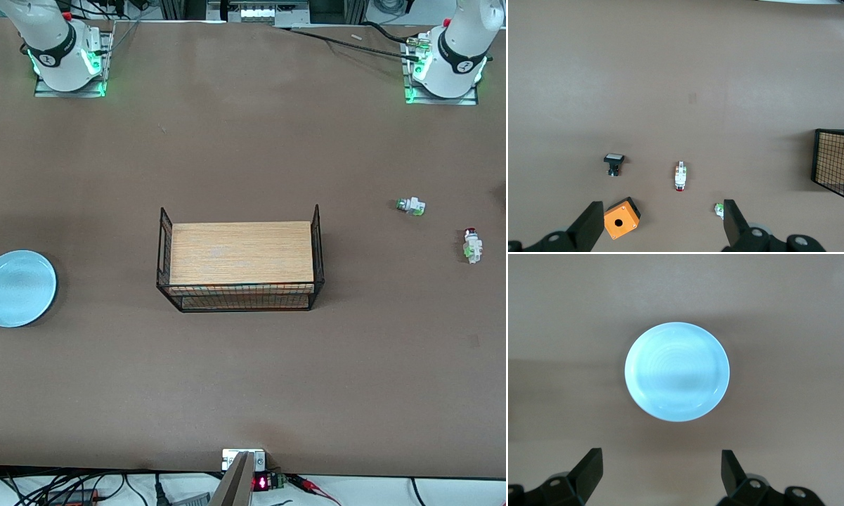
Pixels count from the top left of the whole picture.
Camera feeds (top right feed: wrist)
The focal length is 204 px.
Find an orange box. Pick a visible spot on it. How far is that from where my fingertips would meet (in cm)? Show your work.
Where the fingertips would meet: at (664, 205), depth ≈ 16.4 cm
Orange box: at (622, 217), depth ≈ 54.5 cm
Ahead = object depth - fingertip depth = 54.5 - 16.4 = 38.1 cm
Right of the fingertips ≈ -13.9 cm
Down from the fingertips ≈ 17.9 cm
Distance = sqrt(ahead^2 + right^2 + down^2) = sqrt(38.1^2 + (-13.9)^2 + 17.9^2) = 44.3 cm
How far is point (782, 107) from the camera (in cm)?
58.6
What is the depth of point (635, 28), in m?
0.565
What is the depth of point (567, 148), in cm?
59.6
